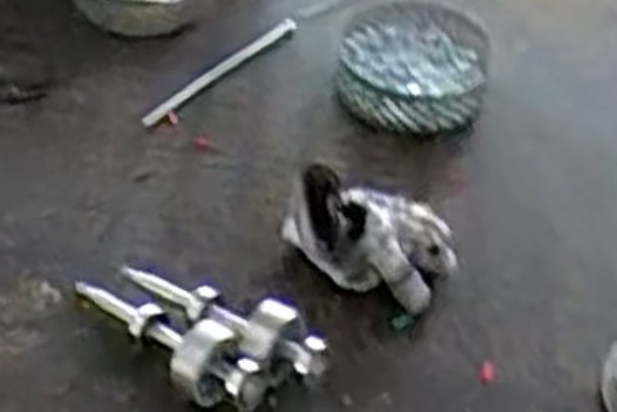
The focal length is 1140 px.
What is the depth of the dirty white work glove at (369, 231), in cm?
83.8
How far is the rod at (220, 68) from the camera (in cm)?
100.6
